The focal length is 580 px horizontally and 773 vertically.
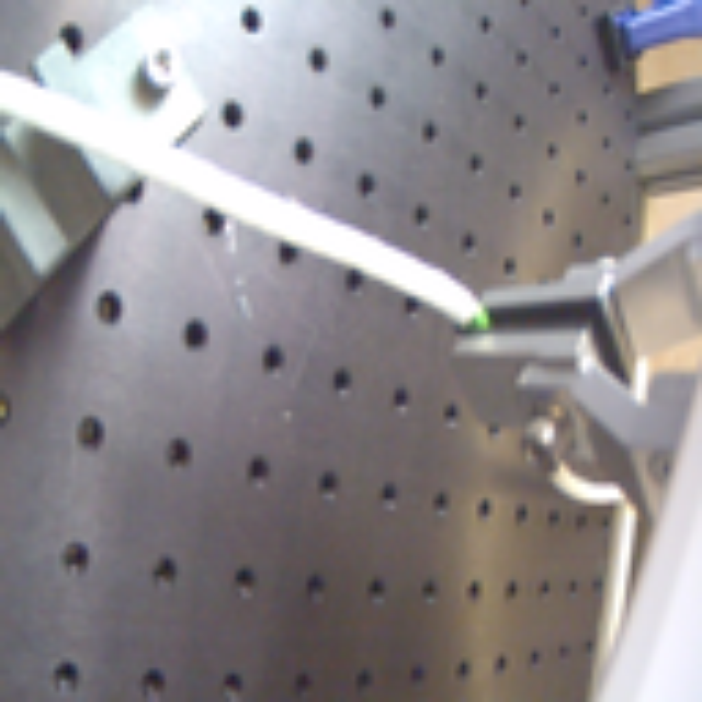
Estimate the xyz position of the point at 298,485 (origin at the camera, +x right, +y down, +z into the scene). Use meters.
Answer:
(-0.018, 0.031, 0.179)

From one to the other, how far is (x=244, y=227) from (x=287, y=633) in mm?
97

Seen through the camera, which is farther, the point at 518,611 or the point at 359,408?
the point at 518,611

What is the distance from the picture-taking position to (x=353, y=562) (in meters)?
0.192

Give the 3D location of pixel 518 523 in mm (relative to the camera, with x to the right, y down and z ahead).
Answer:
(71, 56, 243)

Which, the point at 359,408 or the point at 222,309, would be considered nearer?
the point at 222,309

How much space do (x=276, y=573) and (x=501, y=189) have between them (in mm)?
149

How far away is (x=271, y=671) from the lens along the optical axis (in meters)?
0.173

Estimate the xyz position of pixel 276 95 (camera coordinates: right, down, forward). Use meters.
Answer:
(-0.025, -0.061, 0.174)

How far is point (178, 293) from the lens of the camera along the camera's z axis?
0.511ft

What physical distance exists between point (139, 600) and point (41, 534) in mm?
31

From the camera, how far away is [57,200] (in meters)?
0.110

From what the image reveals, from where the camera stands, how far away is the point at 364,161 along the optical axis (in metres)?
0.194

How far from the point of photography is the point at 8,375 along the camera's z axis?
0.420 feet

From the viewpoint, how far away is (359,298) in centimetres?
19.3

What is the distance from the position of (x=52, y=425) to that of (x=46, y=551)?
25 millimetres

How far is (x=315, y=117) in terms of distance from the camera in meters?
0.182

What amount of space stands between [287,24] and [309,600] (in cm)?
14.1

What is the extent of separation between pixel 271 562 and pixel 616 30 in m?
0.286

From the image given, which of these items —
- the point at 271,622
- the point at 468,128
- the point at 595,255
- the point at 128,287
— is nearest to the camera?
the point at 128,287

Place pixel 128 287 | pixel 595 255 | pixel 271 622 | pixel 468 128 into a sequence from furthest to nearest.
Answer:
pixel 595 255, pixel 468 128, pixel 271 622, pixel 128 287

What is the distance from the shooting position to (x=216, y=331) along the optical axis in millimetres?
163

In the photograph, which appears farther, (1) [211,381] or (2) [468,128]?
(2) [468,128]
